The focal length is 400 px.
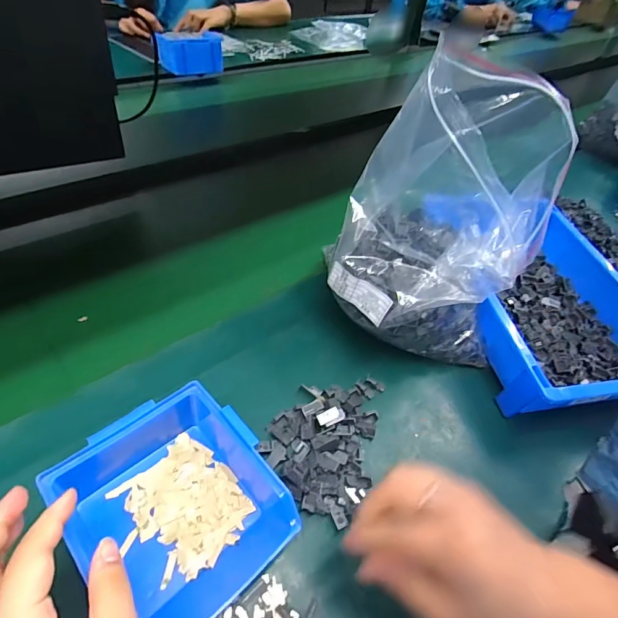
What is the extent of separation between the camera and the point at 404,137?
369 mm

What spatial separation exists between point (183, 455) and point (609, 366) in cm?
47.5

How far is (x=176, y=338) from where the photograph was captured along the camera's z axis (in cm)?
41.9

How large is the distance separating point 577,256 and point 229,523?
1.776ft

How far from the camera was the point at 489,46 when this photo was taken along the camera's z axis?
5.741ft

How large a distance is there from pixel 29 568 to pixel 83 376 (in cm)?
21.9

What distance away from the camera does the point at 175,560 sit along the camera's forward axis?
29.1 cm

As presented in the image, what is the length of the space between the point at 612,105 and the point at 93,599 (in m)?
1.257

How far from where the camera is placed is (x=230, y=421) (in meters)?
0.302

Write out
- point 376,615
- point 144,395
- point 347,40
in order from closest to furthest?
point 376,615 < point 144,395 < point 347,40

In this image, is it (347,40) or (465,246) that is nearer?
(465,246)

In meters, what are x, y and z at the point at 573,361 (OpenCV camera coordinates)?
(0.298, 0.060, 0.453)

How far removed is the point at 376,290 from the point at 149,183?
42.3 cm

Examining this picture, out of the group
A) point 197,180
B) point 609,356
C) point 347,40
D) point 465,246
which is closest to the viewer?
point 465,246

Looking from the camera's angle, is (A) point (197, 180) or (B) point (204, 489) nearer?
(B) point (204, 489)

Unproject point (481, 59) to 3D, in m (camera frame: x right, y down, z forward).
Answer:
(0.768, -1.113, 1.793)

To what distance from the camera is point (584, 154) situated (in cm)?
96.2

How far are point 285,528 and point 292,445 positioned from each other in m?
0.082

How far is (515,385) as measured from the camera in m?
0.409

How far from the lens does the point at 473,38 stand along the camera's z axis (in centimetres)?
174.6

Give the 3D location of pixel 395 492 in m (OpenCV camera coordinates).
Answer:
(0.056, 0.118, 0.257)

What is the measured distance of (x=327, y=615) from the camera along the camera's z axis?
0.302 m

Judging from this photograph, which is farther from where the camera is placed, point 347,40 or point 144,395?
point 347,40
